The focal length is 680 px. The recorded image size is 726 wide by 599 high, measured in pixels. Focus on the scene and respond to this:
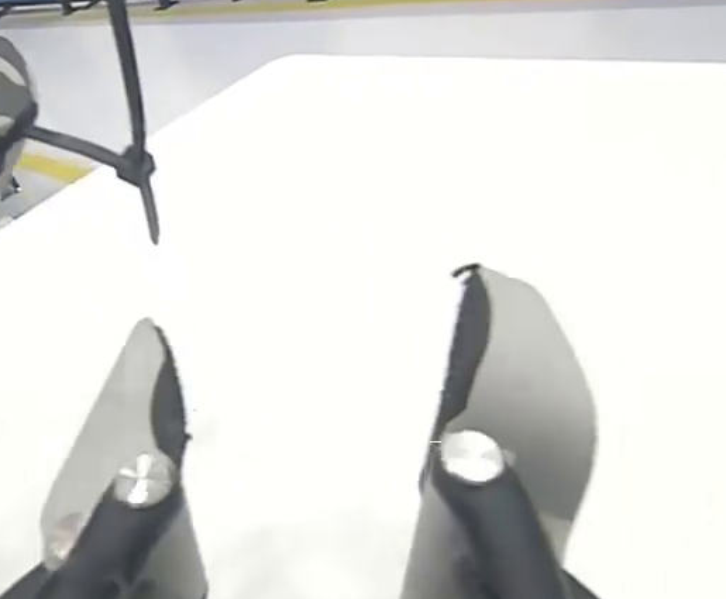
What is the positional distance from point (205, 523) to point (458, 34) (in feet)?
7.38

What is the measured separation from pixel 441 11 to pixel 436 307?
2360 mm

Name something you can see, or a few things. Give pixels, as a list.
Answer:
- zip tie (123,81)

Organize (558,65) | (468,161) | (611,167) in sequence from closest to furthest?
(611,167), (468,161), (558,65)

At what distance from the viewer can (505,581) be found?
0.07 meters

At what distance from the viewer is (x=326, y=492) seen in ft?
0.82

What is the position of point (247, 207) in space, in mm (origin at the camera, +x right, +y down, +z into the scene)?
(-79, -62, 444)

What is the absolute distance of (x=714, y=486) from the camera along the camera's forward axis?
0.22 meters

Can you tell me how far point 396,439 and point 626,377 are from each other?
0.10 m

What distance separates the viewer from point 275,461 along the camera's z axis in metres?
0.27

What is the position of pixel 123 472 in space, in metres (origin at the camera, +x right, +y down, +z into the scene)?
(-0.033, 0.024, 0.084)

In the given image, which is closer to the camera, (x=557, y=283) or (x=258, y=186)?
(x=557, y=283)

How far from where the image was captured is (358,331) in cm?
32.0

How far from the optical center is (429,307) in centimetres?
32.1

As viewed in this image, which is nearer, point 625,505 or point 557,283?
point 625,505

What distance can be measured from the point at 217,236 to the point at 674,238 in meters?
0.27

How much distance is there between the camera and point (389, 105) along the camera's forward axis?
1.698ft

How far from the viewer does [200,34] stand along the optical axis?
303.1 centimetres
